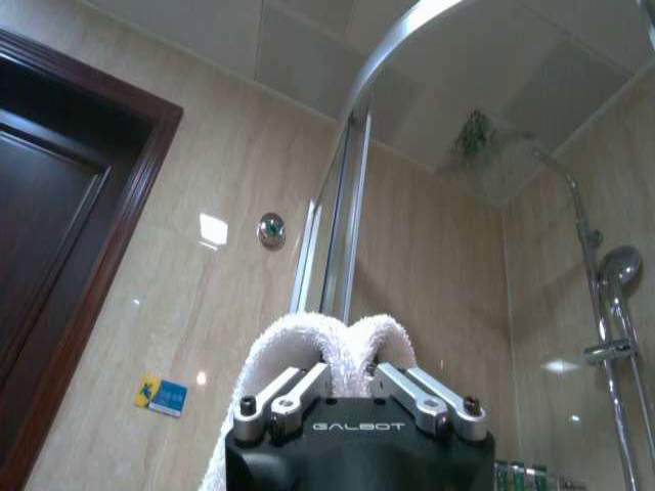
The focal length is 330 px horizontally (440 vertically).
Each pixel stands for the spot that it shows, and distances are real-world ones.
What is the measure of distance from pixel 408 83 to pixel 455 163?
366mm

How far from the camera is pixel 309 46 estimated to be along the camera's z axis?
1.19 m

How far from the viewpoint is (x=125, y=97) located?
1.15 metres

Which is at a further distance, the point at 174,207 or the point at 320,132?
the point at 320,132

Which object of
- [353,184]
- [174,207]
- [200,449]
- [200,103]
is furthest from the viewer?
[200,103]

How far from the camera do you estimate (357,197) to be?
73.0 cm

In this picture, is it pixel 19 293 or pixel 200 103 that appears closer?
pixel 19 293

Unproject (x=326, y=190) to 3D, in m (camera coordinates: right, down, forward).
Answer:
(-0.013, -0.147, 1.094)

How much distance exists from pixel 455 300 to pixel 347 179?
0.71m

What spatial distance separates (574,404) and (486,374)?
0.27 meters

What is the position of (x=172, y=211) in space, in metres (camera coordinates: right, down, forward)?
(-0.506, -0.095, 1.065)

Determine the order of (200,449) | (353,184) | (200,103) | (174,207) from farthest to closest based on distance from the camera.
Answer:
(200,103), (174,207), (200,449), (353,184)

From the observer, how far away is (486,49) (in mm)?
1081

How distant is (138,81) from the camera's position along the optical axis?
46.71 inches

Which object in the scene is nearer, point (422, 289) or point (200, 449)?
point (200, 449)

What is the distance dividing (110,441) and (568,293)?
137.5 cm

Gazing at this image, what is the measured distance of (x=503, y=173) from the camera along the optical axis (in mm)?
1402

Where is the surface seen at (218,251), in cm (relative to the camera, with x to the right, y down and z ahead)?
(-35.7, 0.0, 106.3)

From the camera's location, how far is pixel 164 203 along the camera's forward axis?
106.6cm

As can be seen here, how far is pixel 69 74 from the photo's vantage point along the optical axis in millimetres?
1114

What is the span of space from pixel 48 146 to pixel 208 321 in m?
0.71

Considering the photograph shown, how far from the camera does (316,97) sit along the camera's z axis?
1.32m

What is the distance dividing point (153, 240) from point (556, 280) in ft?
4.37
